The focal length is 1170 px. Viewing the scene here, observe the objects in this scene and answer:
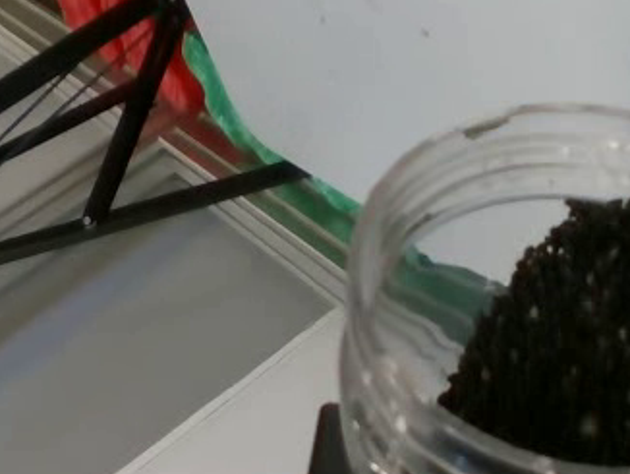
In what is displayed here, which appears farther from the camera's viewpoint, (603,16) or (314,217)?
(314,217)

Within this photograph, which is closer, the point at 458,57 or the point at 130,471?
the point at 458,57

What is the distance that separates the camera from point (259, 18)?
64.4 centimetres

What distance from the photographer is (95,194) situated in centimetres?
78.5

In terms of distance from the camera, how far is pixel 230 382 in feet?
2.96

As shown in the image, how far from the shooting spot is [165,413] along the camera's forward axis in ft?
2.94

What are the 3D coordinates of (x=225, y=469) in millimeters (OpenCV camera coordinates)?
(-64, 166, 834)

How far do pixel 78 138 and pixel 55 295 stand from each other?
163 millimetres

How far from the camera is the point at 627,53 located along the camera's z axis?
39.8 cm

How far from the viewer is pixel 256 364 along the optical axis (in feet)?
2.97

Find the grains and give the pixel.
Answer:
(621,335)

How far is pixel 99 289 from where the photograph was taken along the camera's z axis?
103.9cm

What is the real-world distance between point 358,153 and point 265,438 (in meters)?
0.28

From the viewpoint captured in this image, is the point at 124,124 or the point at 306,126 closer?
the point at 306,126

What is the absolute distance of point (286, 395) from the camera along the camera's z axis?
0.87 m

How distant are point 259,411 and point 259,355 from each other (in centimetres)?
6.0

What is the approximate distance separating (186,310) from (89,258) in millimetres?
138

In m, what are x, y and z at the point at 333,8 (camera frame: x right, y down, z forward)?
(0.009, -0.109, 0.561)
